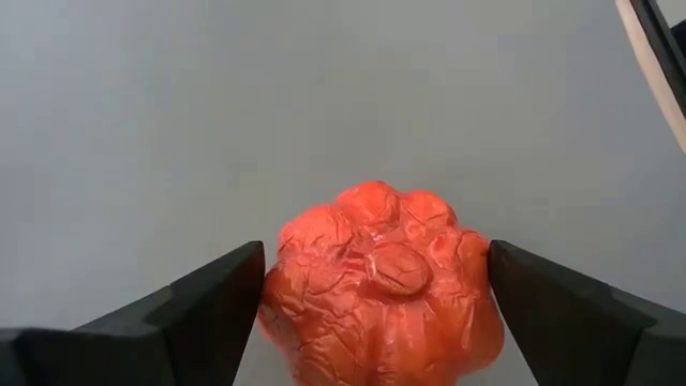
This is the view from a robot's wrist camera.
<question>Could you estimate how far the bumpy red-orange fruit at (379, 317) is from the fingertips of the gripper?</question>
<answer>Around 0.027 meters, I'd say.</answer>
